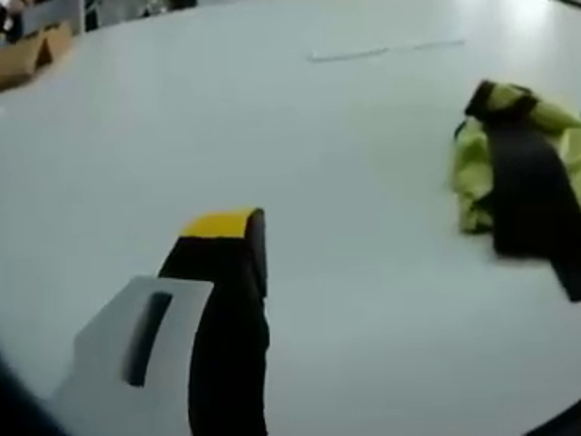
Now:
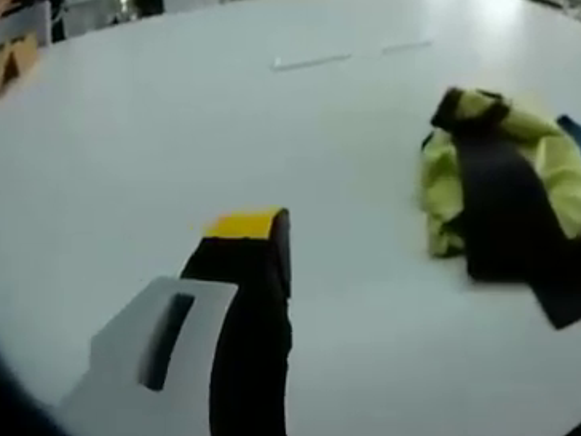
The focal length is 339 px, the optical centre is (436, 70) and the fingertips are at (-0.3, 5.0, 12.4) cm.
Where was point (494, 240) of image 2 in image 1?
[519, 221]
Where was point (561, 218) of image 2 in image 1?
out of view
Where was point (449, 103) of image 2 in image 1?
[481, 94]
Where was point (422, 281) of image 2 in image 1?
[450, 256]
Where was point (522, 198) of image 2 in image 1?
[547, 184]
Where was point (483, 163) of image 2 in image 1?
[511, 149]
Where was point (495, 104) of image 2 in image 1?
[524, 96]
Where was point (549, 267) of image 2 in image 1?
[570, 246]
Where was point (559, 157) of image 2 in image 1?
out of view
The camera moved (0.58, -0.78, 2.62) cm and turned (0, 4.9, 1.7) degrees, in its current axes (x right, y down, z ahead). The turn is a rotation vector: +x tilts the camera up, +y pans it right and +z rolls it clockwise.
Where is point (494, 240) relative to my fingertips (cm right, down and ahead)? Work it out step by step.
In image 1: (519, 221)
Lens distortion: too large to triangulate
Depth by eye ≈ 22.2 cm
Right of the camera ≈ 4.2 cm
Down from the camera ≈ 12.4 cm
From the fingertips = (right, down, depth) - fingertips = (4.2, 12.4, 22.2) - (-0.3, 5.0, 12.4) = (4.5, 7.4, 9.8) cm
Between the fingers? no
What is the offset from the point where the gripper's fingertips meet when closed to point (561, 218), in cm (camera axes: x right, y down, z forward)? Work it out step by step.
In image 1: out of view, so can't triangulate
Depth by eye ≈ 23.6 cm
Right of the camera ≈ 9.8 cm
Down from the camera ≈ 11.6 cm
From the fingertips = (right, down, depth) - fingertips = (9.8, 11.6, 23.6) - (-0.3, 5.0, 12.4) = (10.1, 6.6, 11.2) cm
Between the fingers? no
